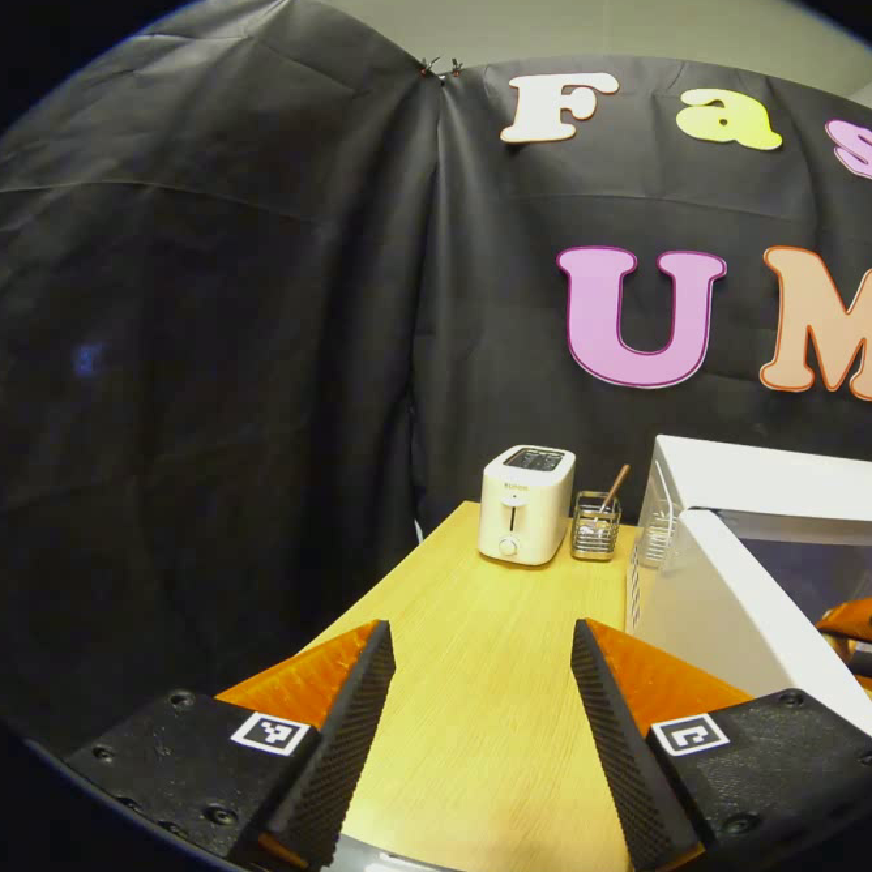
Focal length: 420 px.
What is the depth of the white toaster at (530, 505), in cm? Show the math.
Real span ≈ 13.1 cm
Edge pixels: (481, 499), (568, 510)
Apparent span = √((568 − 481)² + (510 − 499)²) = 88 px
Depth = focal length × real span ÷ apparent span = 420 × 13.1 ÷ 88 = 62.5 cm
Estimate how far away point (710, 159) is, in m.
0.550
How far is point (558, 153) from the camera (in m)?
0.659
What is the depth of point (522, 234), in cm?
73.4
